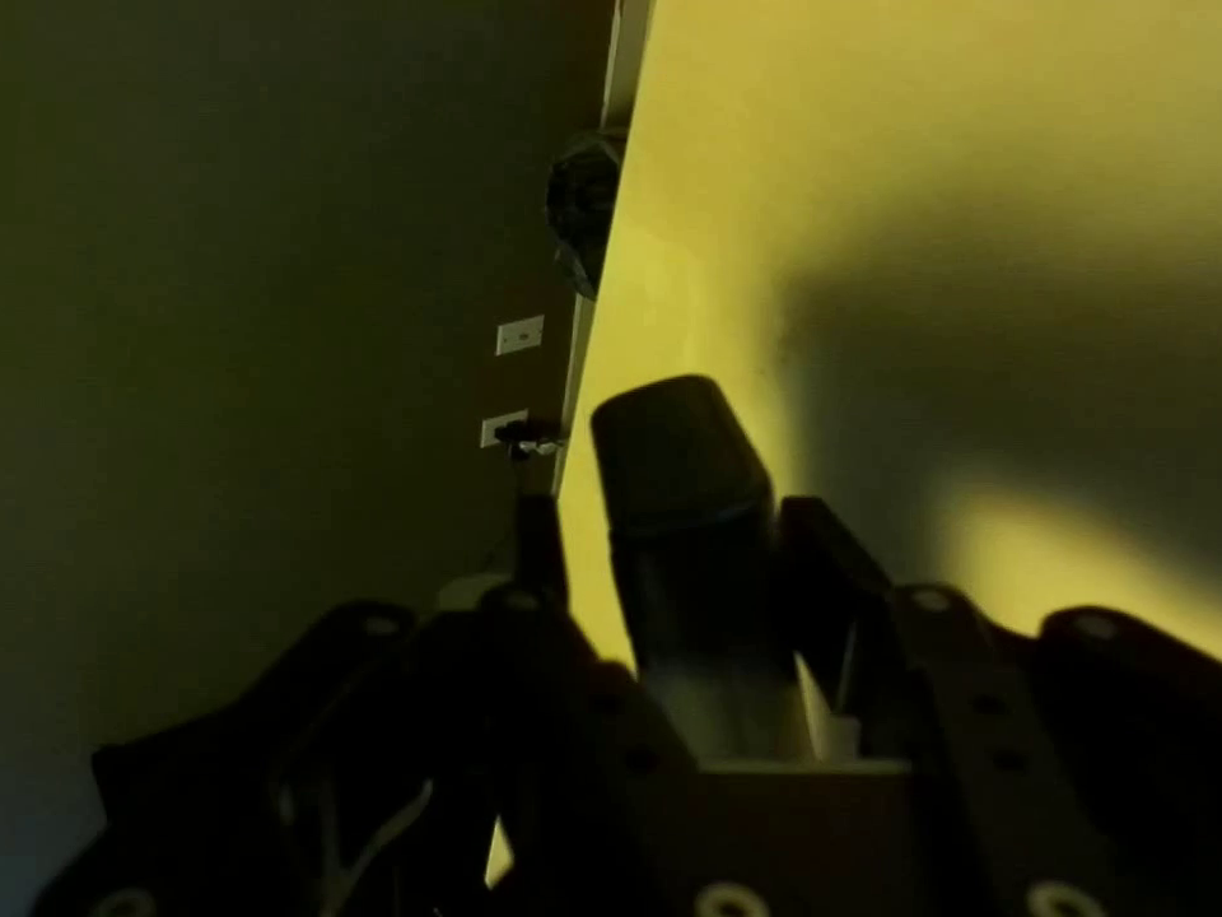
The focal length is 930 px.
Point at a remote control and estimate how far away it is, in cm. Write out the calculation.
Location: (689, 559)
Endpoints: (616, 587), (775, 562)
Span in pixels = √((775 − 616)² + (587 − 562)²) = 161 px
True span ≈ 2.7 cm
Depth = focal length × true span / span in pixels = 930 × 2.7 / 161 = 15.6 cm
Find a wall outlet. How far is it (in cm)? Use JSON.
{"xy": [504, 431], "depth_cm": 203.2}
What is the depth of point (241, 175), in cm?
148.5
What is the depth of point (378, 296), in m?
1.714
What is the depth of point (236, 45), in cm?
139.7
